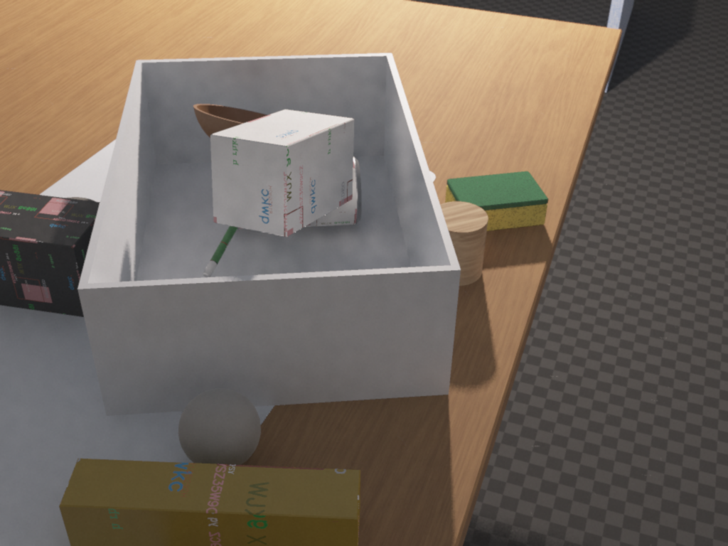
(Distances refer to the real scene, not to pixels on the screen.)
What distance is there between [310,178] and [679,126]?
206.3 cm

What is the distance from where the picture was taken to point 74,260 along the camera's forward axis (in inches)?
28.36

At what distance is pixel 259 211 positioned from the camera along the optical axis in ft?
2.305

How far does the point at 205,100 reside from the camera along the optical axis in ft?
3.033

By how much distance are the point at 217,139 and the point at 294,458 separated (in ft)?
0.834

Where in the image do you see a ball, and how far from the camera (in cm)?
(220,428), 59.0 cm

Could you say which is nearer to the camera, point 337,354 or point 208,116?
point 337,354

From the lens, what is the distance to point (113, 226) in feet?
2.295

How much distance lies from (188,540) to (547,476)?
103.5 cm

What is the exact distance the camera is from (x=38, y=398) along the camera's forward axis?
0.679m

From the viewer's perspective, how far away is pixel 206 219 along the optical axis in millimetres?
877

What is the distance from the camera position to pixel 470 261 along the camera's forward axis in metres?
0.787

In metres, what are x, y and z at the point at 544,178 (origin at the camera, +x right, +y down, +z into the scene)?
(0.195, -0.102, 0.957)

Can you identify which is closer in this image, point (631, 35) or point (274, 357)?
point (274, 357)

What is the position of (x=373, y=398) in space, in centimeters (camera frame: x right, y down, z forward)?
(0.7, 9.7, 68.3)

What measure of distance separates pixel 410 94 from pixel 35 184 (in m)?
0.465

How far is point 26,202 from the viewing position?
2.503 feet

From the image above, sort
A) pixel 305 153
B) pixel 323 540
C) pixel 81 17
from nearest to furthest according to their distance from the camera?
1. pixel 323 540
2. pixel 305 153
3. pixel 81 17
